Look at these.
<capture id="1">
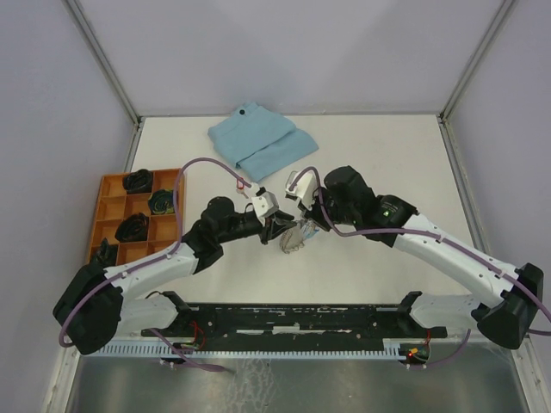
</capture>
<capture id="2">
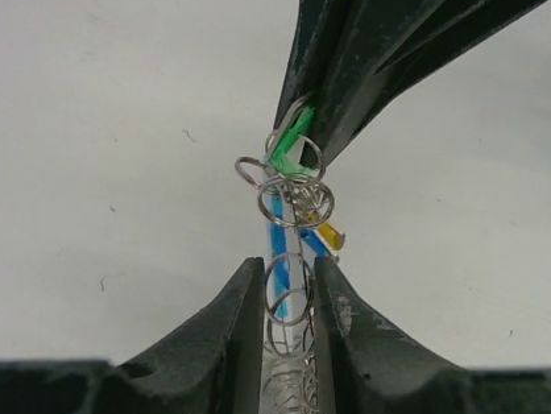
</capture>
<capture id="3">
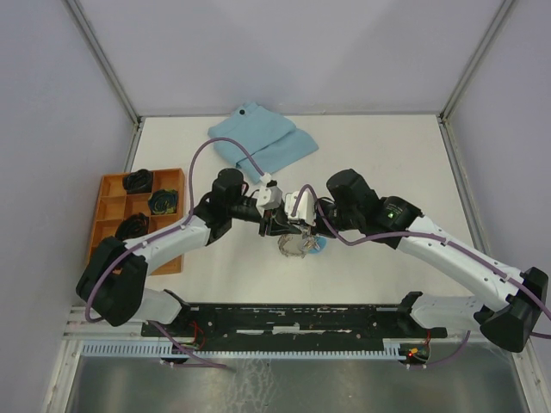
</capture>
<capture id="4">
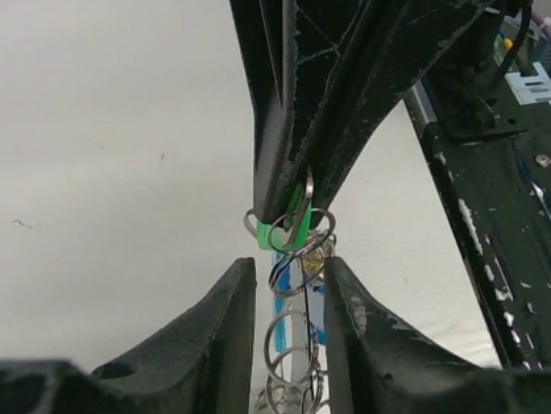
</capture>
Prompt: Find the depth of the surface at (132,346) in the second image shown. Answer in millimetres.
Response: 321 mm

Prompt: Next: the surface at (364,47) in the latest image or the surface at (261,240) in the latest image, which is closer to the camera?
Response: the surface at (364,47) in the latest image

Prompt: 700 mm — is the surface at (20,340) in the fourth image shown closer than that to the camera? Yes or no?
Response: yes

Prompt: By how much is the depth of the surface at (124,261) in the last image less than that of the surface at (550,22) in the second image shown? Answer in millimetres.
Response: 124 mm

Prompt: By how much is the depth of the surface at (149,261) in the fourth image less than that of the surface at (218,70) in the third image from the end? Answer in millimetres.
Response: 96 mm

